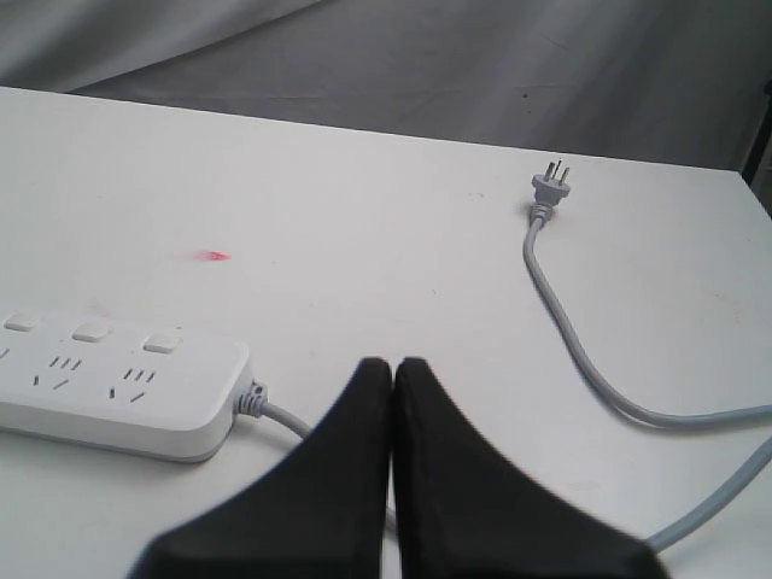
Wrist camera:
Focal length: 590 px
The distance from the gripper fingertips to the power strip is what, in centimeters?
Answer:
~22.7 cm.
